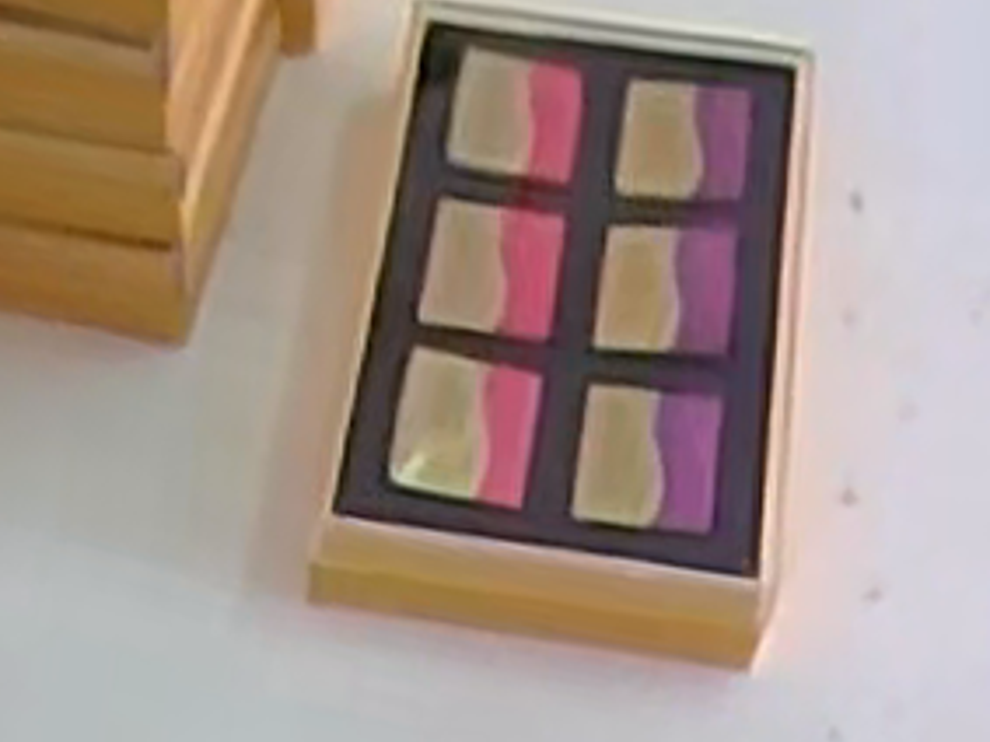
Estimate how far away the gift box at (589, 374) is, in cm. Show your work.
Edge pixels: (634, 26), (536, 636)
Physical size ≈ 15.1 cm
Size in the image = √((634 - 536)² + (636 - 26)²) = 618 px
Focal length ≈ 2470 px
Distance from the camera = focal length · physical size / size in the image = 2470 · 15.1 / 618 = 60.4 cm
